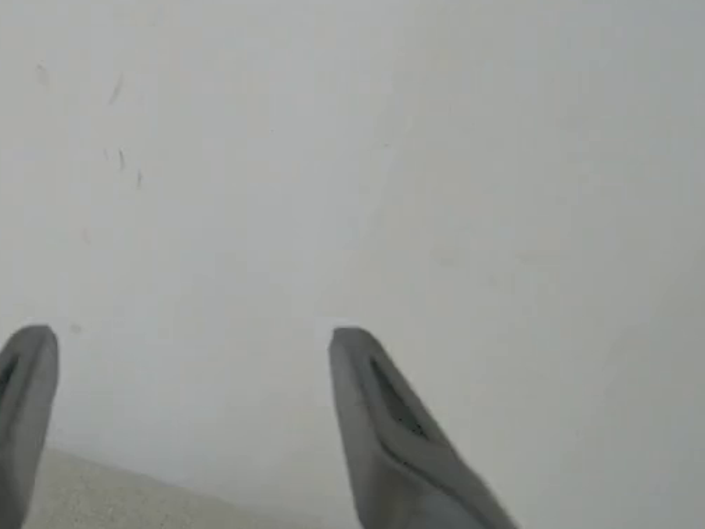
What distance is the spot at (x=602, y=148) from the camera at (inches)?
22.4 in
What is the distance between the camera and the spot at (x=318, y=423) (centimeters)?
61.0 cm
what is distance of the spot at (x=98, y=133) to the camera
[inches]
21.4 in
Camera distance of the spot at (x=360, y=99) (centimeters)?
55.0 cm
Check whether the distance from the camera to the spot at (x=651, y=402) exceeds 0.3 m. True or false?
true
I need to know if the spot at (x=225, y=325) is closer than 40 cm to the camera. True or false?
false
